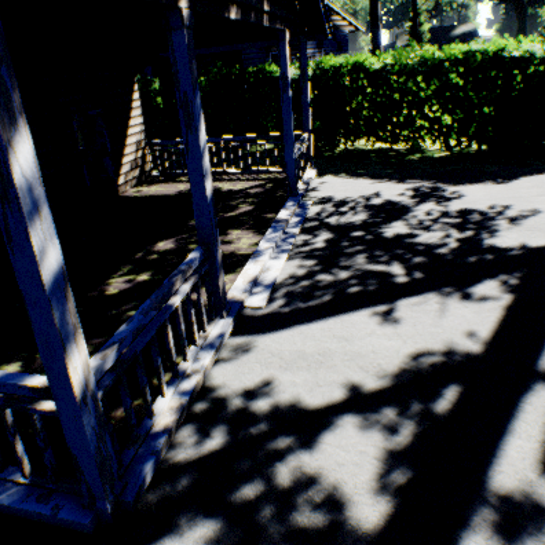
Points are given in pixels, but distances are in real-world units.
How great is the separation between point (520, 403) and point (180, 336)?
317 centimetres

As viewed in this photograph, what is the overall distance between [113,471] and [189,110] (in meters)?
3.27

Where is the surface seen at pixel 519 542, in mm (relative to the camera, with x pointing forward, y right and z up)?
(3137, 1567, -1701)

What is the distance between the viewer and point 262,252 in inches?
280

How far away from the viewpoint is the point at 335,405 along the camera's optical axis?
4302 mm

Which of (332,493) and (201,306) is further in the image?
(201,306)

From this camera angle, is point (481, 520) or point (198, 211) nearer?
point (481, 520)

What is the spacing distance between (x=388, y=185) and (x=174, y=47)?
7516mm

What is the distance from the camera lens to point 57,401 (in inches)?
114

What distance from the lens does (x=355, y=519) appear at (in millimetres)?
3328

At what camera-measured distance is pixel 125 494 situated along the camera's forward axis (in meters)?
3.37

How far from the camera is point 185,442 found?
158 inches

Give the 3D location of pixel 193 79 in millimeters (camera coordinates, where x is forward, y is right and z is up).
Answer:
(4234, -808, 1969)

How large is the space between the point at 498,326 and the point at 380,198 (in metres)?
5.01

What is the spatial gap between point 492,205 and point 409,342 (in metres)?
5.04

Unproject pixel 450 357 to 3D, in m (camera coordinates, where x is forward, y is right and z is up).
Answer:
(4.80, 1.83, -0.84)

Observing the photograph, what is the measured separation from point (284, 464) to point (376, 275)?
3431mm

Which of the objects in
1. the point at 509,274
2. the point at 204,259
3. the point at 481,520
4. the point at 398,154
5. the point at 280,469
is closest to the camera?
the point at 481,520

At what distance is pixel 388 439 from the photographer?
3.92m

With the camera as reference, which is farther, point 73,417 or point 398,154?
point 398,154

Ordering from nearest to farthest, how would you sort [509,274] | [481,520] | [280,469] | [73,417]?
[73,417] → [481,520] → [280,469] → [509,274]

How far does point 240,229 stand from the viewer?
8.38 m

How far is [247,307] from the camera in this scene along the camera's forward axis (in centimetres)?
583
